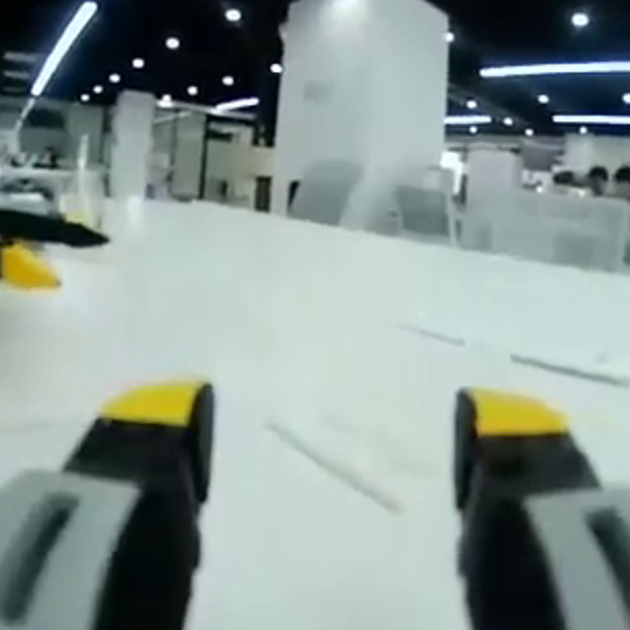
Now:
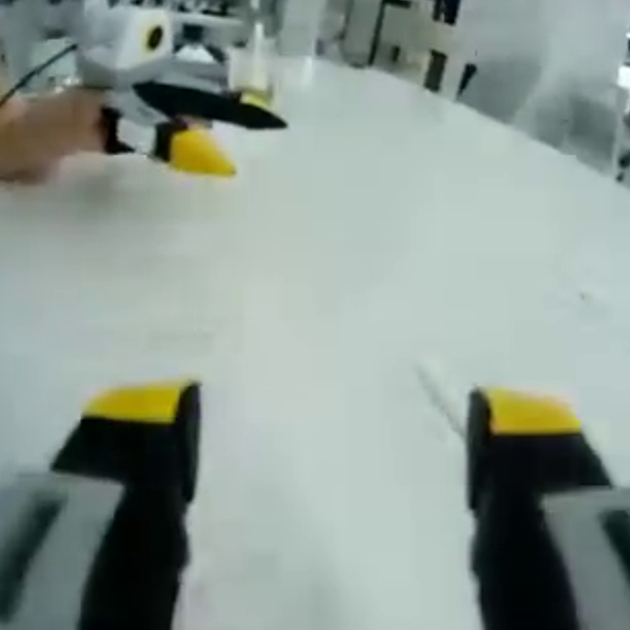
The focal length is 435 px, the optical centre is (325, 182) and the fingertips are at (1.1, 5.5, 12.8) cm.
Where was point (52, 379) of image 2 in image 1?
out of view
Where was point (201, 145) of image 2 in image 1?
[30, 259]
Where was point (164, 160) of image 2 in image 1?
out of view
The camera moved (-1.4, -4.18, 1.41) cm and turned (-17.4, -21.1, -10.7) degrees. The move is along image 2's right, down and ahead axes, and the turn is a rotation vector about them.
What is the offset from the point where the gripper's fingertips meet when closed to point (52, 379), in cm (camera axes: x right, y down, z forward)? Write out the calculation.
In image 1: out of view, so can't triangulate
Depth by eye ≈ 17.3 cm
Right of the camera ≈ -13.9 cm
Down from the camera ≈ 10.0 cm
Offset = (right, down, depth) - fingertips = (-13.9, 10.0, 17.3) - (1.1, 5.5, 12.8) = (-15.0, 4.5, 4.5) cm
If I closed now, would that point be between the fingertips? no
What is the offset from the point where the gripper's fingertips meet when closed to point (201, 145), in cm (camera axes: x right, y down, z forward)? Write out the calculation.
In image 1: (30, 259)
Lens distortion: too large to triangulate
Depth by eye ≈ 29.5 cm
Right of the camera ≈ -8.7 cm
Down from the camera ≈ -2.6 cm
Offset = (right, down, depth) - fingertips = (-8.7, -2.6, 29.5) - (1.1, 5.5, 12.8) = (-9.8, -8.1, 16.7) cm
If I closed now, would that point be between the fingertips? no
